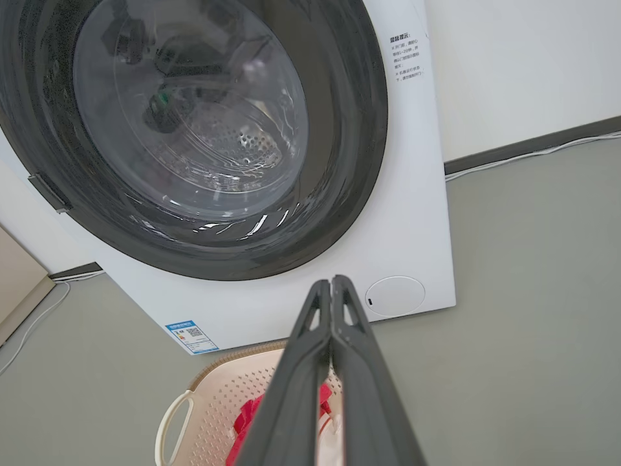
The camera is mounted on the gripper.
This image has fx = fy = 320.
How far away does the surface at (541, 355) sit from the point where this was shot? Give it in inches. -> Approximately 19.1 inches.
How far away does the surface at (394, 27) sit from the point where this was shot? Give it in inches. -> Approximately 13.3 inches.
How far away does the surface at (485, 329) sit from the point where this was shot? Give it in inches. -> Approximately 21.7 inches.
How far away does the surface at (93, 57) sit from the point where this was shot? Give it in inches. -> Approximately 15.0 inches.
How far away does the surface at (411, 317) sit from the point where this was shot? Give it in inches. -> Approximately 24.6 inches.
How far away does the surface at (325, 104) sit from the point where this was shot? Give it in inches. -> Approximately 14.9 inches.
